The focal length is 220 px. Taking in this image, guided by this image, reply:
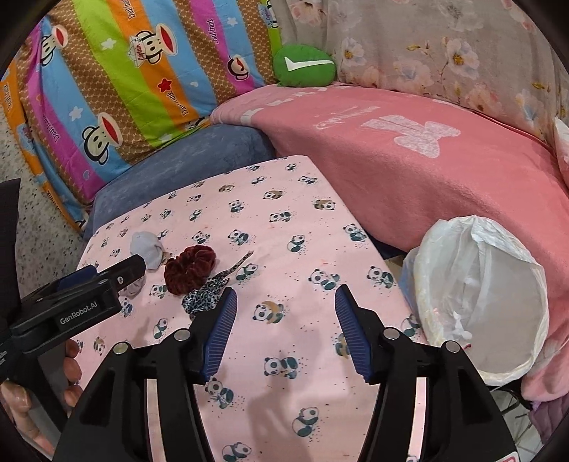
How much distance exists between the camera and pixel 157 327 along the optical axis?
0.244 m

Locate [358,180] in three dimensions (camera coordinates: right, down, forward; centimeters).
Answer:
(16.8, -13.7, 48.2)

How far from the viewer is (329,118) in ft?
1.712

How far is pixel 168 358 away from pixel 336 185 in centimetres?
55.3

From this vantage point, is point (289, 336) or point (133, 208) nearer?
point (289, 336)

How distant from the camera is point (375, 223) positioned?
0.493 m

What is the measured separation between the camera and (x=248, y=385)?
0.185 m

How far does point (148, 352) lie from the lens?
67 millimetres

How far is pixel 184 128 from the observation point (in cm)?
87.2

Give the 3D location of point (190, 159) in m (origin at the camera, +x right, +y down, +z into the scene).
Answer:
(-0.322, -0.271, 0.664)

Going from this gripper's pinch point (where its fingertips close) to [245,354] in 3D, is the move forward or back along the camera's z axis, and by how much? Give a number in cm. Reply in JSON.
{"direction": "forward", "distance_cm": 8.1}

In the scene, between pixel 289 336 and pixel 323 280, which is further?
pixel 323 280

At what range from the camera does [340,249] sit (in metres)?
0.285

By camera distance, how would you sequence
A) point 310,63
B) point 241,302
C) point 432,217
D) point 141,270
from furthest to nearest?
point 310,63 > point 432,217 > point 241,302 > point 141,270

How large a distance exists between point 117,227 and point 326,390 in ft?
1.925

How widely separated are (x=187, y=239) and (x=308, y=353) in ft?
0.889

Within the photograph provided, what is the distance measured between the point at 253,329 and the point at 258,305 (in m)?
0.031

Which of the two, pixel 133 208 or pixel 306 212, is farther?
pixel 133 208

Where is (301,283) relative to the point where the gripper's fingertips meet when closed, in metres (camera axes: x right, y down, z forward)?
(0.018, 0.016, 0.131)

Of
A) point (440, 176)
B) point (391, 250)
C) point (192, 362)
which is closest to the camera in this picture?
point (192, 362)

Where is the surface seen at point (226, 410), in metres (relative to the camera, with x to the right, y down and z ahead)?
(-0.060, 0.173, 0.167)

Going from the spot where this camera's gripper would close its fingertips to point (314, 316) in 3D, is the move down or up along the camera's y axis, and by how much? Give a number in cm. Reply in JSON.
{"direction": "down", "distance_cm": 4.7}

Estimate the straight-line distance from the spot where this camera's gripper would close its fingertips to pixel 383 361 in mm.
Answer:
73

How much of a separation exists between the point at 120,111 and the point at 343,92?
947mm

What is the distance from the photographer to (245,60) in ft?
2.733

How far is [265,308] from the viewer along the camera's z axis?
0.804 feet

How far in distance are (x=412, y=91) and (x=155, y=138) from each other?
3.906 feet
